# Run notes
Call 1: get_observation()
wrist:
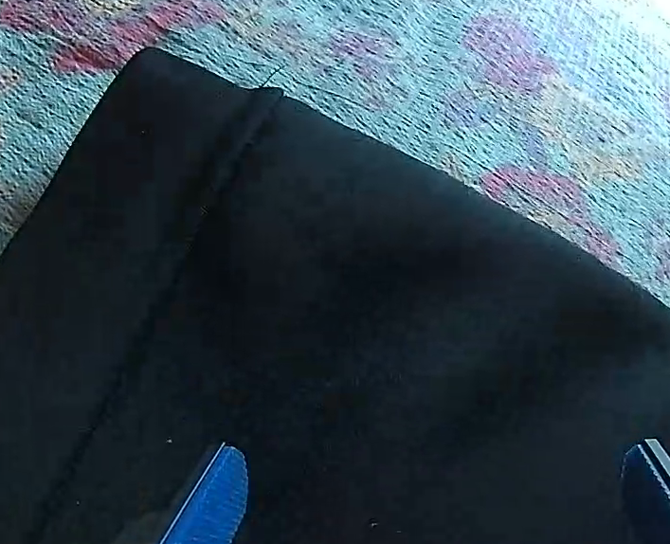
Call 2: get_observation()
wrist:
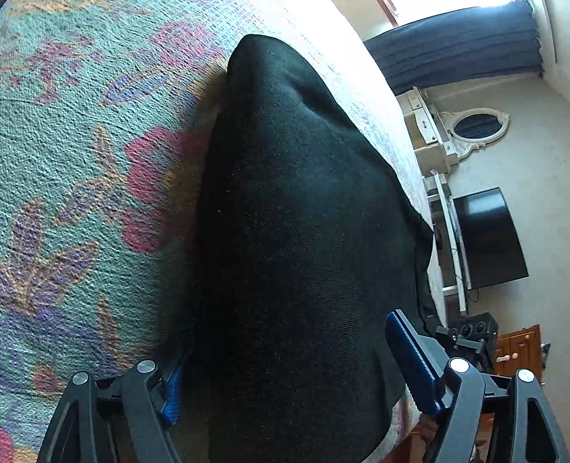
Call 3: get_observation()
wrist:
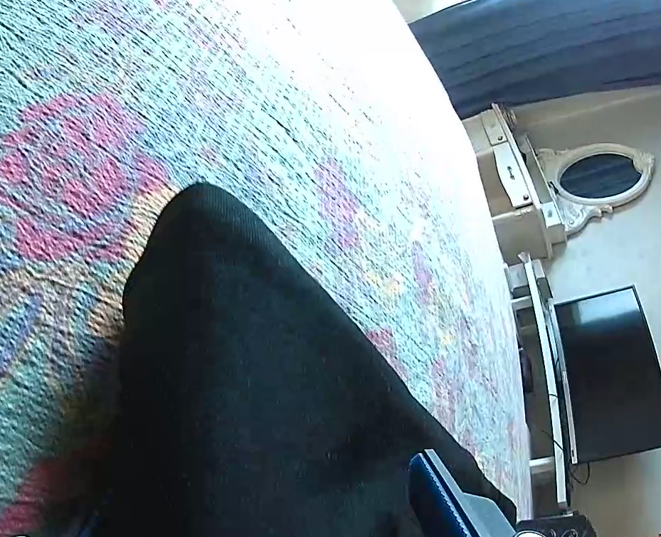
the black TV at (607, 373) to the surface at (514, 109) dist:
2197 mm.
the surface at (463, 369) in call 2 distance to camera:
61 mm.
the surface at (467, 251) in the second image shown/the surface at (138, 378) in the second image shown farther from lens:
The surface at (467, 251) in the second image shown.
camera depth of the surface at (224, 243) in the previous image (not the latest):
106 mm.
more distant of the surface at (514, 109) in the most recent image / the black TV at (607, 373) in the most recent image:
The surface at (514, 109) in the most recent image.
